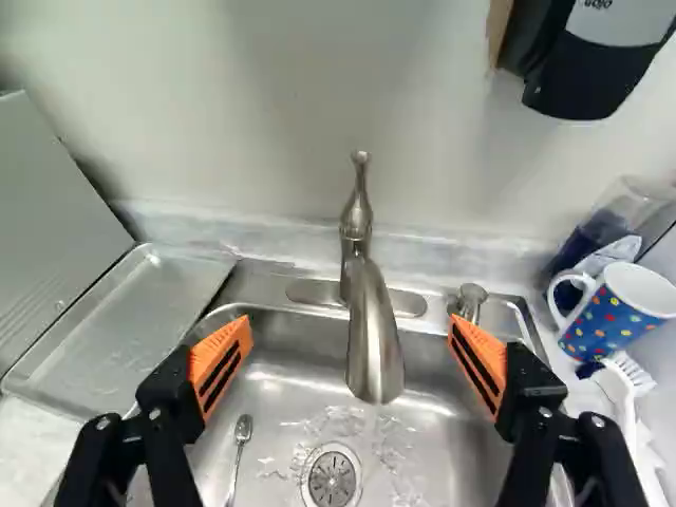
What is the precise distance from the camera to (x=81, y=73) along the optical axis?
1.168ft

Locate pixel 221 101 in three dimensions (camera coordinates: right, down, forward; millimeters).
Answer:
(-182, -236, 360)

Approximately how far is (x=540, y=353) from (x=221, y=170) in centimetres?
61.1

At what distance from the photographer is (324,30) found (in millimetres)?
285

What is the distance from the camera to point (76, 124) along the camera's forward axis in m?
0.418

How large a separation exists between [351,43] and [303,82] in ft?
0.245

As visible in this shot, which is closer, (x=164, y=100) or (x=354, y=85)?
(x=354, y=85)

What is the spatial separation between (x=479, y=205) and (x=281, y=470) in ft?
1.935

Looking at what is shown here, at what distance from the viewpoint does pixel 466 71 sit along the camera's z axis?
11.49 inches

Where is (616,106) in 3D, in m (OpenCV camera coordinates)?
(0.245, -0.145, 0.218)

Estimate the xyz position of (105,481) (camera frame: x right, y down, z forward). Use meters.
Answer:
(-0.085, 0.076, 0.084)

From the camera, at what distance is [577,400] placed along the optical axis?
341 millimetres

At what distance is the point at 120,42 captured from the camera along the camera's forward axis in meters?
0.321

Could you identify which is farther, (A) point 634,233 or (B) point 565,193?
(B) point 565,193

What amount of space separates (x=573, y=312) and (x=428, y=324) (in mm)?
211

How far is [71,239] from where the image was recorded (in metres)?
0.414

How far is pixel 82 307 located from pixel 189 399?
51.5 centimetres

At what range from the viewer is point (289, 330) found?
487mm

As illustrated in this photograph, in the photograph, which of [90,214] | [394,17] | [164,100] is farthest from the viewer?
[90,214]

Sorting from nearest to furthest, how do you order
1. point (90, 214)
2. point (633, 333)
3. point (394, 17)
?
point (394, 17) < point (633, 333) < point (90, 214)

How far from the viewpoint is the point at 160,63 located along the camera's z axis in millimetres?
335

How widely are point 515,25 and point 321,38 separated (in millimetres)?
207

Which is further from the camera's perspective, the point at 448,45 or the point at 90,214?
the point at 90,214
